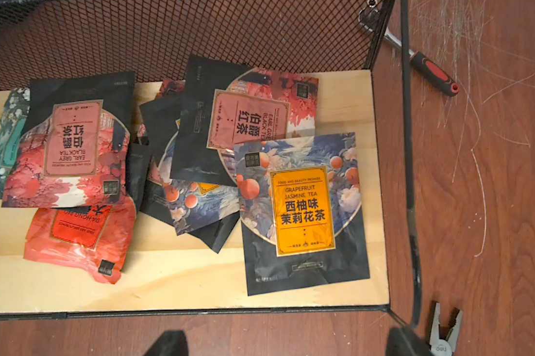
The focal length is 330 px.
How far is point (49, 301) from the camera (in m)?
0.215
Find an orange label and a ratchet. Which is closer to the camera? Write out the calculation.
Orange label: at (302, 210), depth ≈ 21.4 cm
Ratchet: at (433, 72), depth ≈ 39.2 cm
Compare the depths: 21.4 < 39.2
Closer: orange label
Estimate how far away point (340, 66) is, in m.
0.238
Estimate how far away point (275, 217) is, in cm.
21.3
